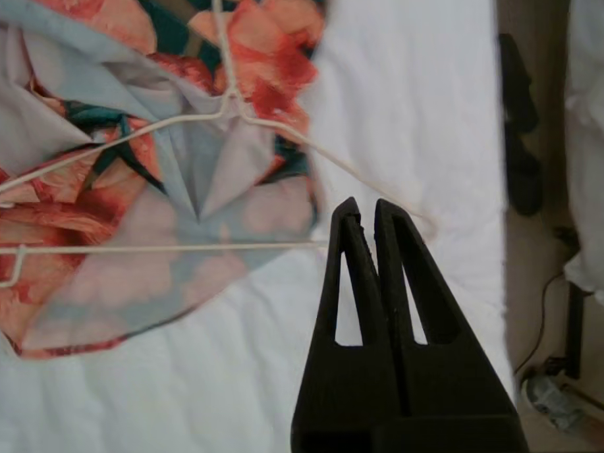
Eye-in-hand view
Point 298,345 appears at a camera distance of 38.9cm.
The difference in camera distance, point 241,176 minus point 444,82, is -7.0cm.
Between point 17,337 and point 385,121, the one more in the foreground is point 17,337.
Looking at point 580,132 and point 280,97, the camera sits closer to point 280,97.
